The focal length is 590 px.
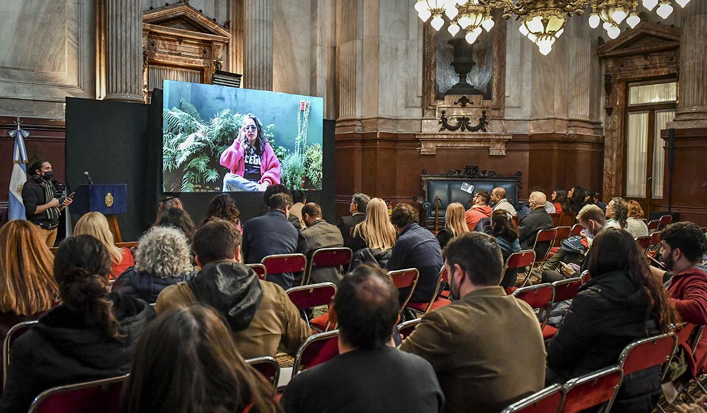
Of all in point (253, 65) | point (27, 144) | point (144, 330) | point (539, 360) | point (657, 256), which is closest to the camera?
point (144, 330)

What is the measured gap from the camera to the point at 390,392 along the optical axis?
1579 millimetres

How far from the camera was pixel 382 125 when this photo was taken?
12023 millimetres

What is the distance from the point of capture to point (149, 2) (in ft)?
35.0

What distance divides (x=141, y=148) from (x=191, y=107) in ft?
3.22

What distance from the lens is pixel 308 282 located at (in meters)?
4.80

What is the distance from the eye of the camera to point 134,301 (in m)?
2.12

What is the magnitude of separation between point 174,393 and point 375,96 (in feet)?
37.1

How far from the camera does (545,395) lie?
1846 millimetres

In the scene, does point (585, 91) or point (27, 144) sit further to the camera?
point (585, 91)

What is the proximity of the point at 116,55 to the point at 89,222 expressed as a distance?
6.09m

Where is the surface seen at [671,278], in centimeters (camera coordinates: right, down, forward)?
(184, 41, 338)

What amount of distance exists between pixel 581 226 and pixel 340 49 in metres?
7.33

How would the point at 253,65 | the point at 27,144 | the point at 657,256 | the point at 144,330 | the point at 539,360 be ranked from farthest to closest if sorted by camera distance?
the point at 253,65, the point at 27,144, the point at 657,256, the point at 539,360, the point at 144,330

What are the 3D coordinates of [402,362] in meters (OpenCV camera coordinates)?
(0.14, 0.44, 1.64)

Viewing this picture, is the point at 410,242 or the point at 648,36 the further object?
the point at 648,36

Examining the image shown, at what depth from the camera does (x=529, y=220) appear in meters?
6.81

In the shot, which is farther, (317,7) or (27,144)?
(317,7)

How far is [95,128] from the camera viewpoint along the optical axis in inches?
326

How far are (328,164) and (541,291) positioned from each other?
321 inches

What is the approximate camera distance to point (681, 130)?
10.1 metres

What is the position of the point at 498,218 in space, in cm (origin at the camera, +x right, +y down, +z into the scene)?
(129, 11, 523)

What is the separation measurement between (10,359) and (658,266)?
466cm
